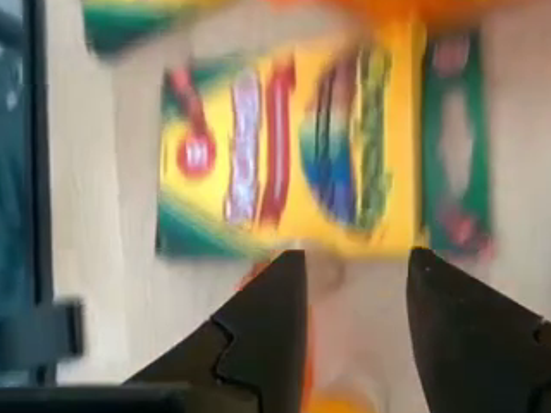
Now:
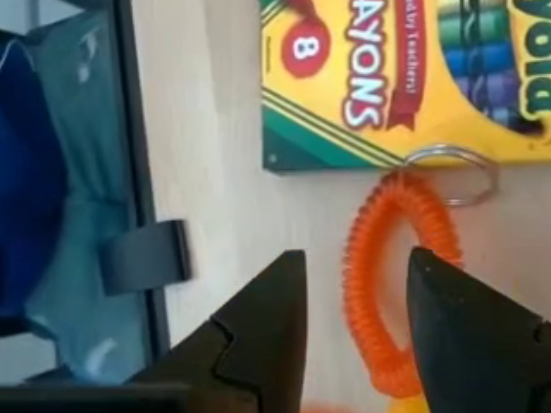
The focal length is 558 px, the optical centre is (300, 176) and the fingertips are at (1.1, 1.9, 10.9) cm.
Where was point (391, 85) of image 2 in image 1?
[262, 190]
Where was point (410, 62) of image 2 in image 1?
[277, 173]
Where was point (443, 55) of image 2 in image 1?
[302, 170]
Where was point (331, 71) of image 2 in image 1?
[216, 175]
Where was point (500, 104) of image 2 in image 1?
[342, 209]
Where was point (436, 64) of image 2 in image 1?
[297, 176]
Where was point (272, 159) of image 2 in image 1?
[164, 245]
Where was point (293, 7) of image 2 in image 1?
[189, 119]
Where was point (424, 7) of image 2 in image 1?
[289, 131]
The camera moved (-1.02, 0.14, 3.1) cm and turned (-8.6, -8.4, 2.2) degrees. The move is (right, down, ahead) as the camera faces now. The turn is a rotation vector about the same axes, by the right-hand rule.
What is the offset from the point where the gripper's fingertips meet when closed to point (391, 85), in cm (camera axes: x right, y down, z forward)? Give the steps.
Match in image 1: (262, 190)
Lens distortion: small
With the camera's turn undone = (262, 190) rotated by (8.6, 8.4, -2.2) degrees = (343, 106)
Shift in x = 343 - 391 = -48 px
Pixels from centre = 343 - 300 = 43 px
Depth = (focal length * move right - pixels from centre * move ahead) / shift = (558 * (-1.02) - 43 * 3.1) / (-48) = (-569.16 - 133.3) / (-48) = -702.46 / (-48) = 14.6 cm
Right of the camera = (x - centre x) * depth / focal length = (391 - 300) * 14.6 / 558 = 2.4 cm
Down from the camera = (y - centre y) * depth / focal length = (85 - 176) * 14.6 / 558 = -2.4 cm
From the fingertips = (right, down, depth) - fingertips = (2.4, -2.4, 14.6) - (1.1, 1.9, 10.9) = (1.3, -4.3, 3.7) cm
Is that point where the fingertips would close? no
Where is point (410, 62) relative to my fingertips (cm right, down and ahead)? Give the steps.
Match in image 1: (277, 173)
Lens distortion: small
With the camera's turn undone = (277, 173) rotated by (8.6, 8.4, -2.2) degrees = (358, 88)
Shift in x = 358 - 410 = -52 px
Pixels from centre = 358 - 300 = 58 px
Depth = (focal length * move right - pixels from centre * move ahead) / shift = (558 * (-1.02) - 58 * 3.1) / (-52) = (-569.16 - 179.8) / (-52) = -748.96 / (-52) = 14.4 cm
Right of the camera = (x - centre x) * depth / focal length = (410 - 300) * 14.4 / 558 = 2.8 cm
Down from the camera = (y - centre y) * depth / focal length = (62 - 176) * 14.4 / 558 = -2.9 cm
From the fingertips = (right, down, depth) - fingertips = (2.8, -2.9, 14.4) - (1.1, 1.9, 10.9) = (1.7, -4.8, 3.5) cm
Is that point where the fingertips would close? no
